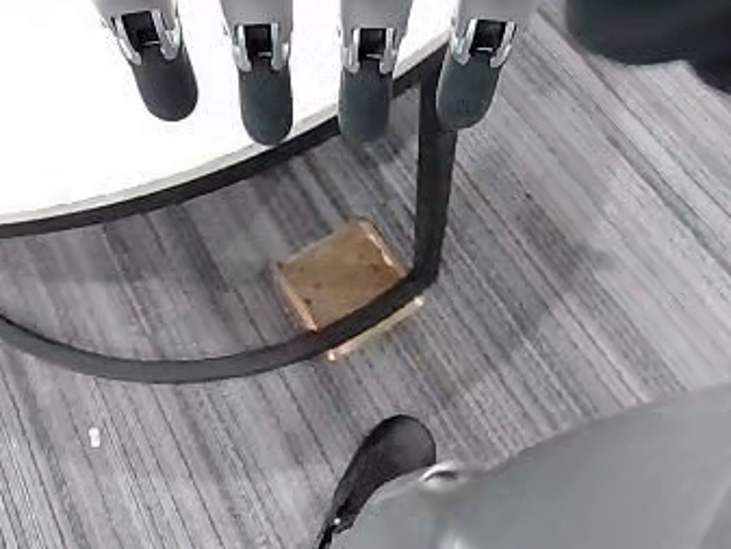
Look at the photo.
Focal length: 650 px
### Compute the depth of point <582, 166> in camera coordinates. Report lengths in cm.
~73.7 cm.

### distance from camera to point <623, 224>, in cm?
~70.8 cm.

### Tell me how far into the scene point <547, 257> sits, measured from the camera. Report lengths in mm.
~699 mm.

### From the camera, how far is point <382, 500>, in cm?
~29.8 cm.

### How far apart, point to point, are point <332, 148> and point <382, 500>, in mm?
~531 mm.

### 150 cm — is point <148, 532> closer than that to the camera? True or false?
True.

